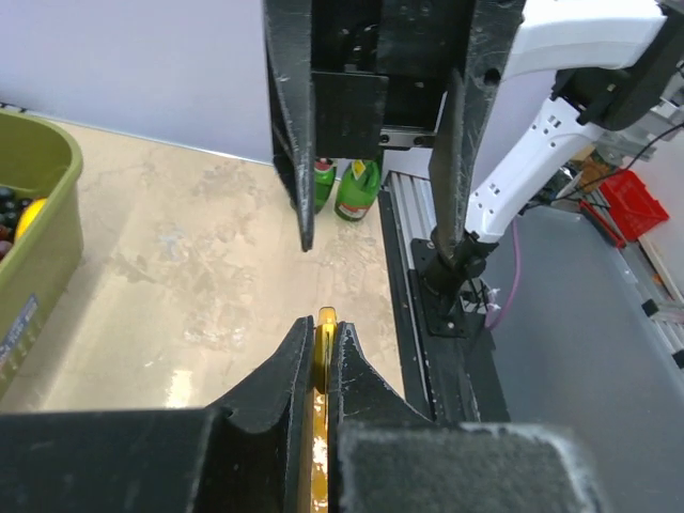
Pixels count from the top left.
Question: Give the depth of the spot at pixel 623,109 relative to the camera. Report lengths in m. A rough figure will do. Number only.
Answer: 0.43

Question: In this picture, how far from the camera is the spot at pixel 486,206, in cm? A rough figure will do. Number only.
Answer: 56

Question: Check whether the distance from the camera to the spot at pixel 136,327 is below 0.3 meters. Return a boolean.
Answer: false

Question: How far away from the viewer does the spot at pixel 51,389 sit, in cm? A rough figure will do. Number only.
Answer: 44

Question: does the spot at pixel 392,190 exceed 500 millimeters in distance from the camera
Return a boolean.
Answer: true

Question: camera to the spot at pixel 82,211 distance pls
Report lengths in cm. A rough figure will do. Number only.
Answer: 60

